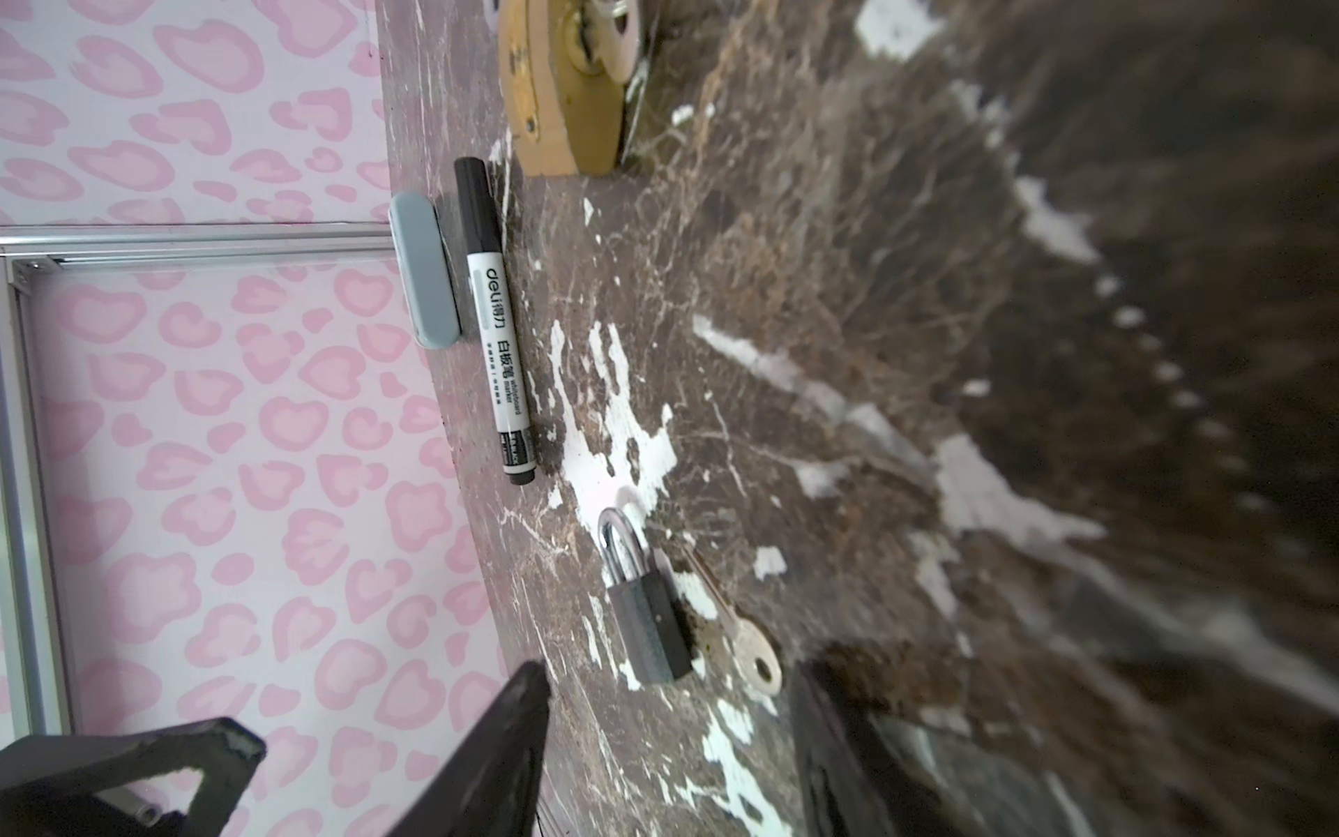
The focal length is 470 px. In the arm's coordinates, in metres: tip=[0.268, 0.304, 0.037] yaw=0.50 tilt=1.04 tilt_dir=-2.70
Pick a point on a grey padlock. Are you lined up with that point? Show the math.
Grey padlock: at (639, 594)
Where the gripper would land if lowered vertically: (761, 630)
Error right in the image ≈ -0.038 m
Error up in the image ≈ -0.015 m (as if seen from straight overhead; perspective puts the point's pixel above the landing spot)
Image right, in the arm's axes = (cos(yaw), sin(yaw)) = (cos(0.50), sin(0.50)) = (0.878, 0.479)
Image up, in the arm's axes = (-sin(yaw), cos(yaw)) = (-0.479, 0.878)
Move = error right × image right + error up × image up = -0.038 × (0.878, 0.479) + (-0.015) × (-0.479, 0.878) = (-0.026, -0.031) m
New position = tip + move = (0.268, 0.304) + (-0.026, -0.031) = (0.242, 0.273) m
Length of the move = √((-0.026)² + (-0.031)²) = 0.040 m
Lined up (within 0.02 m)? 0.040 ≥ 0.02, so no
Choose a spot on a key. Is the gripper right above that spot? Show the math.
Key: at (750, 646)
Where the gripper would land if lowered vertically: (761, 630)
Error right in the image ≈ -0.003 m
Error up in the image ≈ -0.008 m
Image right, in the arm's axes = (cos(yaw), sin(yaw)) = (cos(0.50), sin(0.50)) = (0.878, 0.479)
Image up, in the arm's axes = (-sin(yaw), cos(yaw)) = (-0.479, 0.878)
Move = error right × image right + error up × image up = -0.003 × (0.878, 0.479) + (-0.008) × (-0.479, 0.878) = (0.001, -0.008) m
New position = tip + move = (0.268, 0.304) + (0.001, -0.008) = (0.269, 0.296) m
Length of the move = √(0.001² + (-0.008)²) = 0.008 m
Lined up (within 0.02 m)? 0.008 < 0.02, so yes
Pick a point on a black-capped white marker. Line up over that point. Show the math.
Black-capped white marker: at (471, 176)
Where the gripper would land if lowered vertically: (761, 630)
Error right in the image ≈ -0.184 m
Error up in the image ≈ 0.093 m
Image right, in the arm's axes = (cos(yaw), sin(yaw)) = (cos(0.50), sin(0.50)) = (0.878, 0.479)
Image up, in the arm's axes = (-sin(yaw), cos(yaw)) = (-0.479, 0.878)
Move = error right × image right + error up × image up = -0.184 × (0.878, 0.479) + 0.093 × (-0.479, 0.878) = (-0.206, -0.006) m
New position = tip + move = (0.268, 0.304) + (-0.206, -0.006) = (0.062, 0.298) m
Length of the move = √((-0.206)² + (-0.006)²) = 0.206 m
Lined up before moving (within 0.02 m)? 0.206 ≥ 0.02, so no
